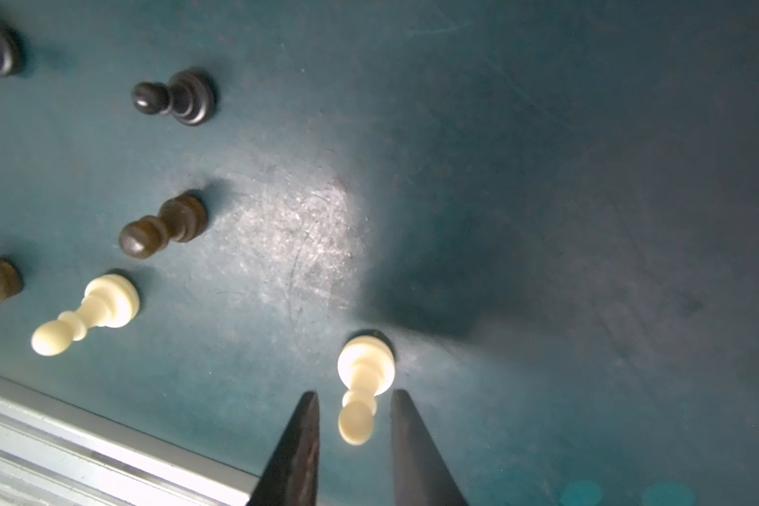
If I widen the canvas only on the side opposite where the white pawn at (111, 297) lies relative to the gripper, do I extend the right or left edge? Right.
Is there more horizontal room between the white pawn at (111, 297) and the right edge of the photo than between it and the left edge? Yes.
